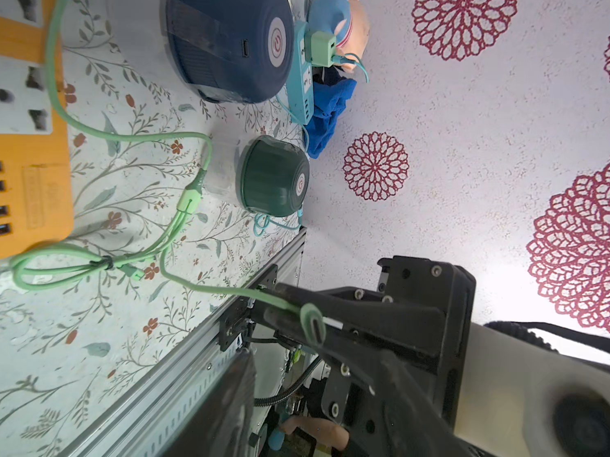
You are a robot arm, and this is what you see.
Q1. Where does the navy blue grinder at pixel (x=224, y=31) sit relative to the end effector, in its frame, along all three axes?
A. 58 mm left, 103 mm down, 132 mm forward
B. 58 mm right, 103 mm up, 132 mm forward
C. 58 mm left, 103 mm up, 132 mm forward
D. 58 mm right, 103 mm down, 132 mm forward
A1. C.

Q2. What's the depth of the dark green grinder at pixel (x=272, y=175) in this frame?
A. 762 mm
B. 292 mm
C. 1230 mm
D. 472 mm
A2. B.

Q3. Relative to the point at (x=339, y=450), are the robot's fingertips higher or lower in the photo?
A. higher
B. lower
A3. A.

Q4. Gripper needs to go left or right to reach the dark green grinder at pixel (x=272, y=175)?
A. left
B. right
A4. A.

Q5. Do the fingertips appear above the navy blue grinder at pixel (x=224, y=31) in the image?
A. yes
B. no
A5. B.

